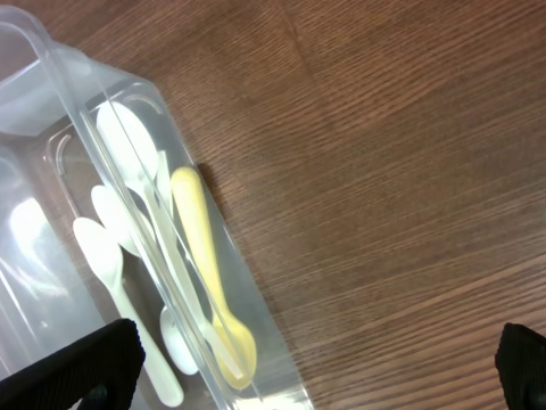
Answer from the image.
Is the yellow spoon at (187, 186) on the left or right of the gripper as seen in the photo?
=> left
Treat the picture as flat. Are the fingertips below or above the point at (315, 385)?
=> above
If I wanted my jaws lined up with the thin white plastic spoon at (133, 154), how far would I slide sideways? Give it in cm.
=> left by 12.5 centimetres
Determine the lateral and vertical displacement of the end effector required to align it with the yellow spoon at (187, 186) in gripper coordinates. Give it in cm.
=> left by 8.9 centimetres / down by 2.1 centimetres
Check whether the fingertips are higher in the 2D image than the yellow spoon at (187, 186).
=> no
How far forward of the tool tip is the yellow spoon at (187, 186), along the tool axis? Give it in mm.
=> roughly 157 millimetres
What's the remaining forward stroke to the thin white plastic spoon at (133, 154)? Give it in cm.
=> roughly 16.6 centimetres
